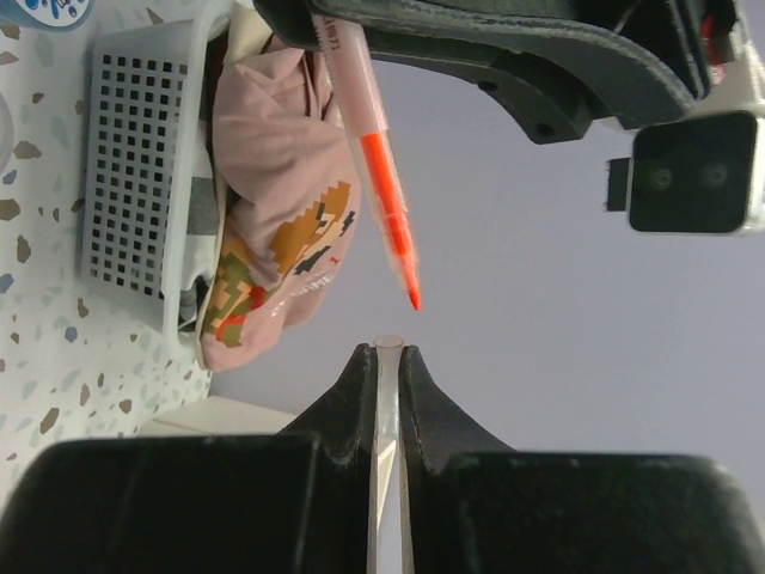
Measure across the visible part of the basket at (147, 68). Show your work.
True size ≈ 20.3 cm
Edge pixels: (133, 313), (163, 24)
Size in pixels = √((163 - 133)² + (313 - 24)²) = 291 px
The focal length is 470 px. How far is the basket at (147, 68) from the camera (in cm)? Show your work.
Depth = focal length × true size / size in pixels = 470 × 20.3 / 291 = 32.8 cm
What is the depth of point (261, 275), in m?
0.363
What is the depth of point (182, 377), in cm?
58.9
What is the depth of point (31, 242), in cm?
32.4
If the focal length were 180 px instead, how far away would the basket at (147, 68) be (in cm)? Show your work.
Depth = focal length × true size / size in pixels = 180 × 20.3 / 291 = 12.6 cm
